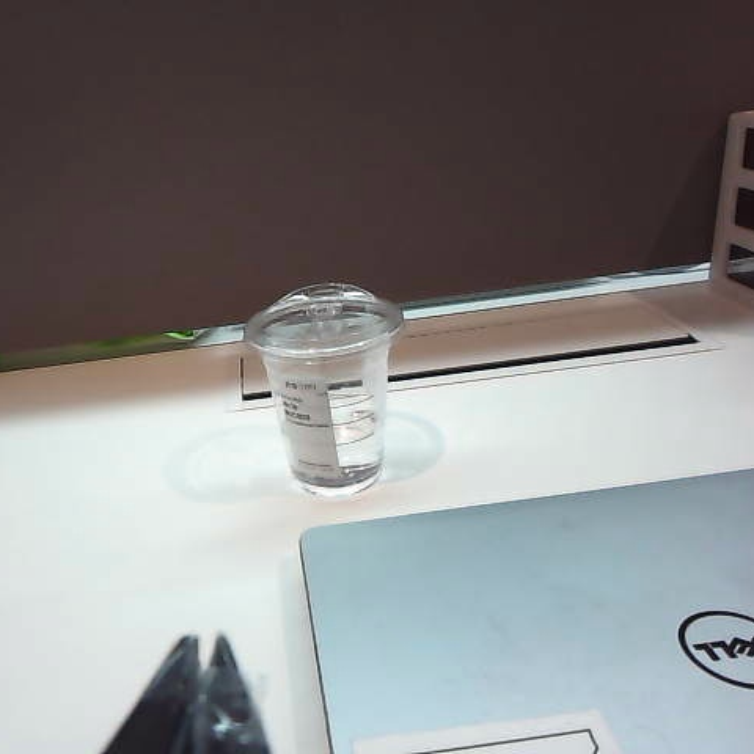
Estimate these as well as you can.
**Question:** If you packed items into a bag while scanning the picture left to right, would the silver-grey Dell laptop go in after the cup?
**Answer:** yes

**Question:** Ranked by vertical place in the image, with rank 1 nearest the top edge, which of the cup or the silver-grey Dell laptop has the higher-numbered rank?
**Answer:** the silver-grey Dell laptop

**Question:** Which way should the camera pan to bring the silver-grey Dell laptop to the centre of the view, left or right?
**Answer:** right

